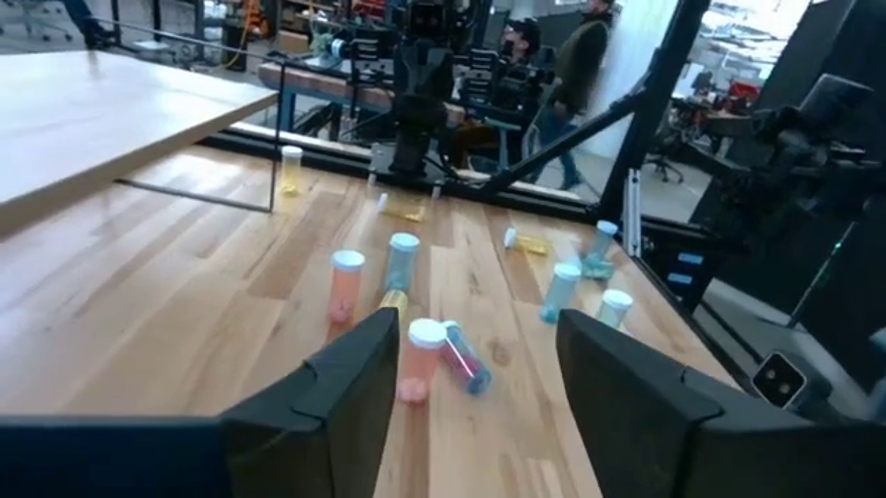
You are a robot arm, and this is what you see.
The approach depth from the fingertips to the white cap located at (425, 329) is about 6.8 in.
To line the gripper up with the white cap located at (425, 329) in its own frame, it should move 1.0 in left and 3.9 in down.
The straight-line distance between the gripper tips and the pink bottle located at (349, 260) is 10.7 in.
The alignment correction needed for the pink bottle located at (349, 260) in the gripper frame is 3.5 in left and 3.0 in down.
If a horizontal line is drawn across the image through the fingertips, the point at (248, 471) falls below it.
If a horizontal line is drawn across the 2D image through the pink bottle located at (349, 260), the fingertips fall below it.
